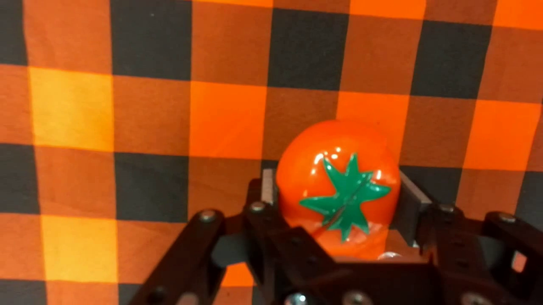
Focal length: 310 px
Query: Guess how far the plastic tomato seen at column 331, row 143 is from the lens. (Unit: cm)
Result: Close to 13.8 cm.
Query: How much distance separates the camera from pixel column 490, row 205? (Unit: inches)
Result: 7.6 in from the camera.
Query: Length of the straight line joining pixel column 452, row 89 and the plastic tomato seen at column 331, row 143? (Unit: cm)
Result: Roughly 9.2 cm in a straight line.
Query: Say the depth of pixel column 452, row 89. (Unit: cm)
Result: It's roughly 17.8 cm from the lens.
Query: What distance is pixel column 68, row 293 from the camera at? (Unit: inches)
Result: Looks like 7.4 in.
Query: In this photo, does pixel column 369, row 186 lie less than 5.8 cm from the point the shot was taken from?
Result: No.
